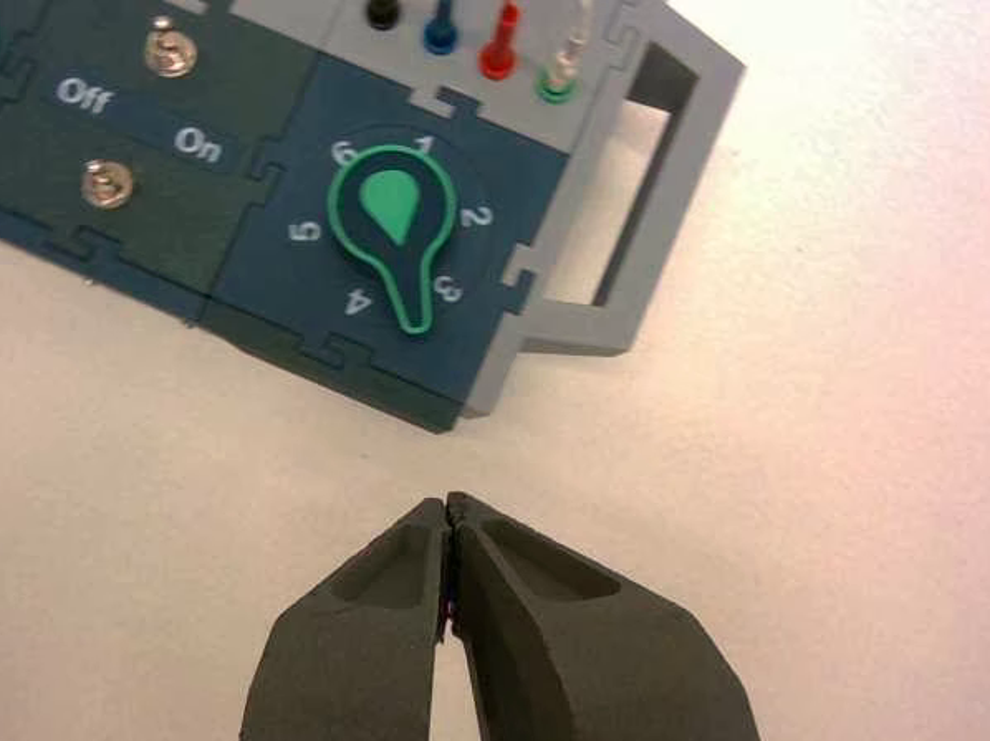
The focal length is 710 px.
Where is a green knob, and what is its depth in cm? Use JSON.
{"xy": [394, 225], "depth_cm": 22.9}
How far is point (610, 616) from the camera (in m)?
0.084
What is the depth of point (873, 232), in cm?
33.3
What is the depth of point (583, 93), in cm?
25.0
